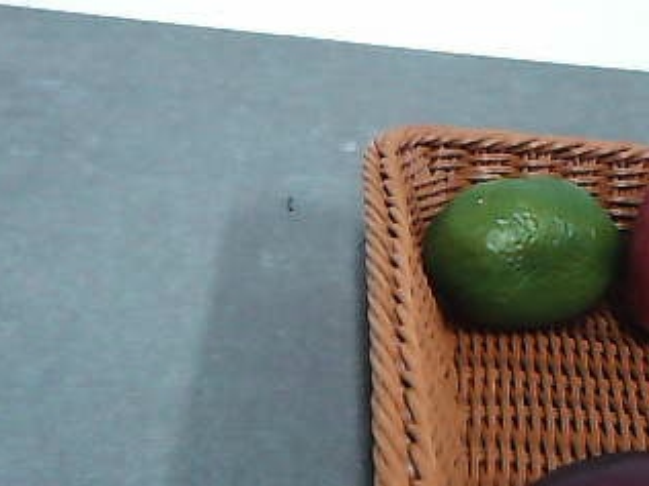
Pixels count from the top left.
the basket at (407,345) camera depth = 25.5 cm
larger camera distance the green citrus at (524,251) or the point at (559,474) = the green citrus at (524,251)
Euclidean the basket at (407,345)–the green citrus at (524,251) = 9.6 cm
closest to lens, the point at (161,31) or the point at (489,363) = the point at (489,363)
